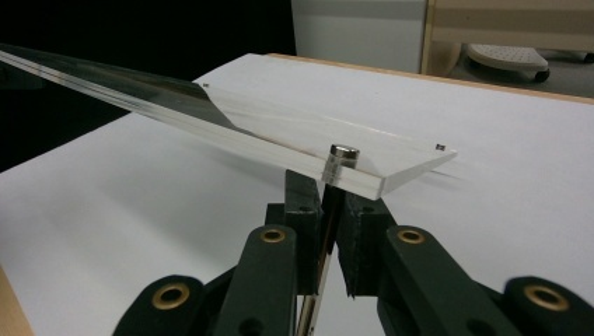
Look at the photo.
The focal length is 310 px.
Tell me which of the surface at [503, 205] and the surface at [123, 52] is more distant from the lens. -> surface at [123, 52]
Is the surface at [188, 188] more distant from the camera than 100 millimeters? Yes or no? -> yes
Which one is more distant from the lens: the surface at [213, 230] or the surface at [280, 230]? -> surface at [213, 230]
